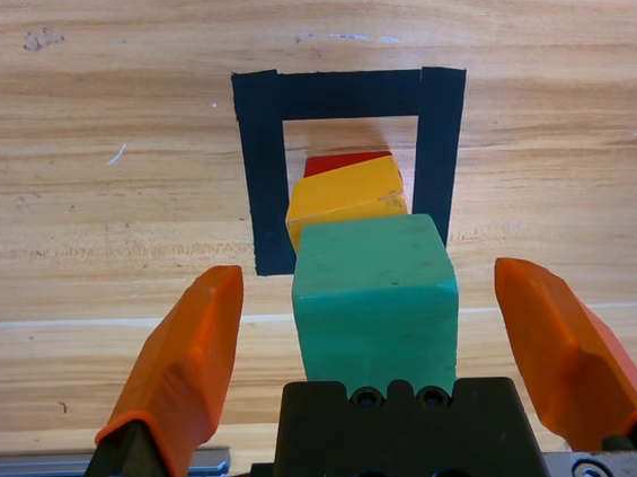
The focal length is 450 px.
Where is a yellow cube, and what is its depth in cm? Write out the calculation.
Position in the image: (368, 188)
Endpoints: (286, 219), (401, 179)
Size in the image = √((401 − 286)² + (219 − 179)²) = 122 px
Actual size ≈ 3.9 cm
Depth = focal length × actual size / size in the image = 450 × 3.9 / 122 = 14.4 cm
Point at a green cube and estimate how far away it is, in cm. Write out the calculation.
Position in the image: (374, 296)
Endpoints: (294, 309), (458, 301)
Size in the image = √((458 − 294)² + (309 − 301)²) = 164 px
Actual size ≈ 3.9 cm
Depth = focal length × actual size / size in the image = 450 × 3.9 / 164 = 10.7 cm
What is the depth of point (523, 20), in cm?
18.5
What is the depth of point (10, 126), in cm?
19.9
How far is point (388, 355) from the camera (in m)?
0.11
